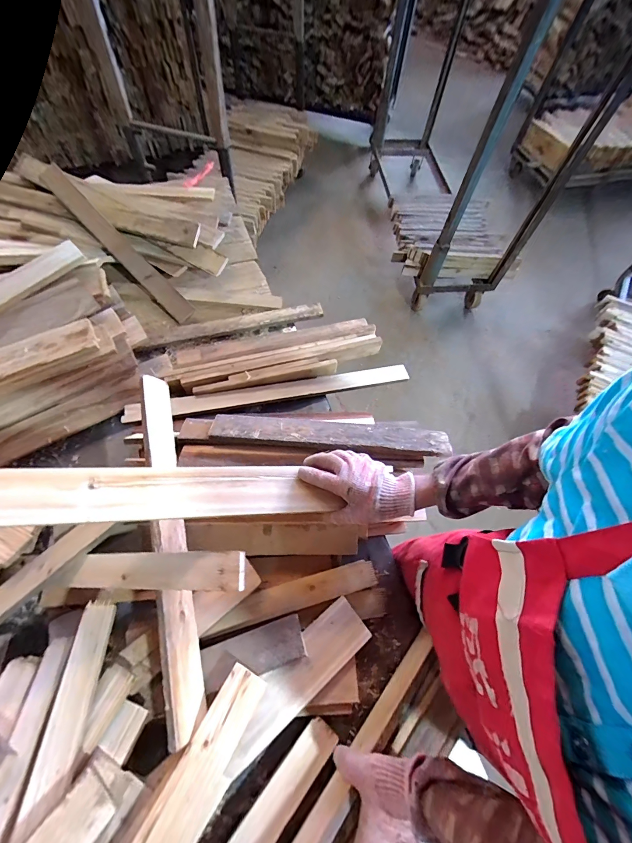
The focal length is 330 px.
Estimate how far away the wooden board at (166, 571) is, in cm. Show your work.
Opposite edges: (69, 571), (245, 571)
True size ≈ 26.6 cm
Size in the image = 245 − 69 = 176 px
Depth = focal length × true size ÷ size in the image = 330 × 26.6 ÷ 176 = 49.9 cm
